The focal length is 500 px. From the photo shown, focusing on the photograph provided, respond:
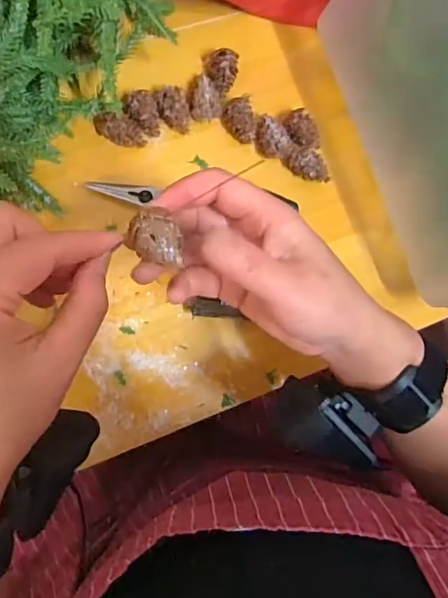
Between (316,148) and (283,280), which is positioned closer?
(283,280)

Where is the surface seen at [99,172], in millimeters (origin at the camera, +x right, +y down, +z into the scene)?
(-96, -98, 385)

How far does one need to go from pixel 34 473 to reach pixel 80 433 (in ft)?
0.097

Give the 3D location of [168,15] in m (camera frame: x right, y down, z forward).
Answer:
(-0.045, -0.228, 0.400)

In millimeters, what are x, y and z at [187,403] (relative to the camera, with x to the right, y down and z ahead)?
(-29, 81, 391)

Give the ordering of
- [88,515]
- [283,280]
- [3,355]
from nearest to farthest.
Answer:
[3,355] < [283,280] < [88,515]

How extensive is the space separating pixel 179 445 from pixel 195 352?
4.03 inches

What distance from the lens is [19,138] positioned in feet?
1.072

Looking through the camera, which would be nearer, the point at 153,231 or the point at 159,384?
the point at 153,231

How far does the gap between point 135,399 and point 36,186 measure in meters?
0.176

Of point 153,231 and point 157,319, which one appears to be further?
point 157,319

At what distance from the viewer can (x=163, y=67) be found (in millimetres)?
398

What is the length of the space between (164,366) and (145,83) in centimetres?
22.4

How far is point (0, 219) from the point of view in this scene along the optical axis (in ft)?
0.649

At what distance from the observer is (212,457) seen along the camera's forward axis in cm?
44.0

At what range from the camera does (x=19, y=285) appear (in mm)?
185

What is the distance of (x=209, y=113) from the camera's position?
386 millimetres

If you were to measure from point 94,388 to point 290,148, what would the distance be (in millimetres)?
239

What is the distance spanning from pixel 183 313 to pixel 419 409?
0.183m

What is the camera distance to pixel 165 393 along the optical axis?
15.26 inches

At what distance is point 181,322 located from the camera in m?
0.393

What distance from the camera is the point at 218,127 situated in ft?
1.318

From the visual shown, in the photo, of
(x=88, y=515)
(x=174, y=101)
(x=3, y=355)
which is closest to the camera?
(x=3, y=355)
